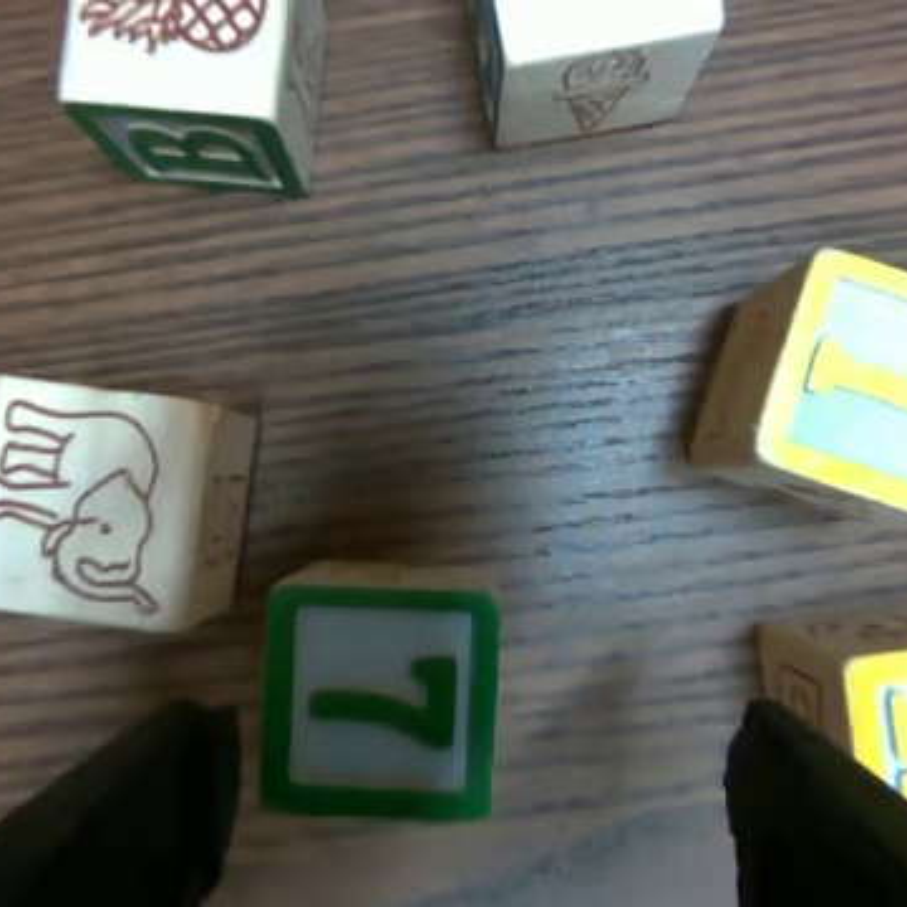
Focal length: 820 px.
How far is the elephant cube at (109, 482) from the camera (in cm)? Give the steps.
True size ≈ 3.0 cm
Edges: (91, 624), (122, 391)
Apparent size = √((122 − 91)² + (624 − 391)²) = 235 px
Distance from the camera = focal length × true size ÷ apparent size = 820 × 3.0 ÷ 235 = 10.5 cm
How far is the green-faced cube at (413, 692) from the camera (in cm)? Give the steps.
True size ≈ 2.9 cm
Edges: (265, 687), (494, 695)
Apparent size = √((494 − 265)² + (695 − 687)²) = 229 px
Distance from the camera = focal length × true size ÷ apparent size = 820 × 2.9 ÷ 229 = 10.4 cm
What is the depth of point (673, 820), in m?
0.13
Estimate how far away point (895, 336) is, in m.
0.10
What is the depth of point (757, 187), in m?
0.14
